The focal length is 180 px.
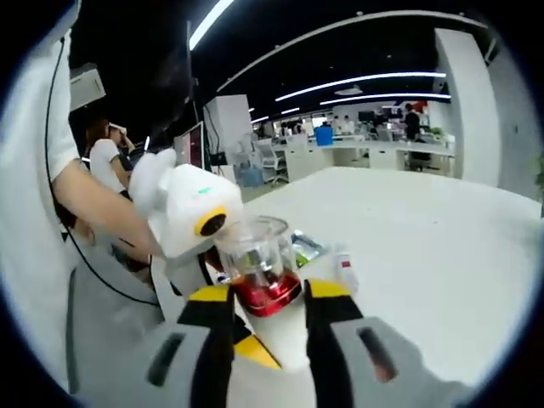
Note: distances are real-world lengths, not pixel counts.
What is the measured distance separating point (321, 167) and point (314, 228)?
2.411 m

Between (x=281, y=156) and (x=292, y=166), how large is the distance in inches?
20.36

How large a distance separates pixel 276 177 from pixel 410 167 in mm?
2670

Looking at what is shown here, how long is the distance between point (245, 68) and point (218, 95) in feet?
5.374

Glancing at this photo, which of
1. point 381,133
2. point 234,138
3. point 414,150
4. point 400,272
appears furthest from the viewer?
point 234,138

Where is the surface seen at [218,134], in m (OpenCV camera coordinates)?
(-1.382, -1.834, 4.391)

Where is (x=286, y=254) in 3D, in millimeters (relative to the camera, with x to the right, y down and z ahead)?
(9, 28, 95)

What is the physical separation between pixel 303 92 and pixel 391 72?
269.9 cm

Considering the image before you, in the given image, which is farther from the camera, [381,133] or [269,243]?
[381,133]

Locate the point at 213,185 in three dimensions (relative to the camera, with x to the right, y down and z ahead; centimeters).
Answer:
(-3.7, -1.1, 11.3)

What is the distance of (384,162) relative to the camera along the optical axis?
1.885m

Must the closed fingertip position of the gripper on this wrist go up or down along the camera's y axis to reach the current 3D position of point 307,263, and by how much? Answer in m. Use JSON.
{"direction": "down", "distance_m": 0.068}

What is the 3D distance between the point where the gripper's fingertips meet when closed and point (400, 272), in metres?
0.267

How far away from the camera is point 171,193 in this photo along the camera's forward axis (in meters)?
0.101

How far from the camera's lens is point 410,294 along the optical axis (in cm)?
19.3

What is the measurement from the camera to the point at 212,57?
7.688 ft

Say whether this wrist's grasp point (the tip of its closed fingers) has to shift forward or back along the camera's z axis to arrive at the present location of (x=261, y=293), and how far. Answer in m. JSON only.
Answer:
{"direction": "back", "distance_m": 0.040}

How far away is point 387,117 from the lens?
3562mm

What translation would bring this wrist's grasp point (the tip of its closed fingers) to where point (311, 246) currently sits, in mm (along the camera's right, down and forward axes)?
(83, 43, 266)

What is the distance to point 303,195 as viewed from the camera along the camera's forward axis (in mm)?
721

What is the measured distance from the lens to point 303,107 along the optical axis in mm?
5268

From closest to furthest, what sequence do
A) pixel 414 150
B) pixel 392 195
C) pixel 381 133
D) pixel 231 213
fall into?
pixel 231 213
pixel 392 195
pixel 414 150
pixel 381 133

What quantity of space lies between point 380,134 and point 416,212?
11.272 feet

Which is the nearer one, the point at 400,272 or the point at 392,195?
the point at 400,272

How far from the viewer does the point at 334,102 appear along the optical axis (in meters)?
4.999

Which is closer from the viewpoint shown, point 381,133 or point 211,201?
point 211,201

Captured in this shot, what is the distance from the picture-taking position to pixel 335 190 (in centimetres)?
71.4
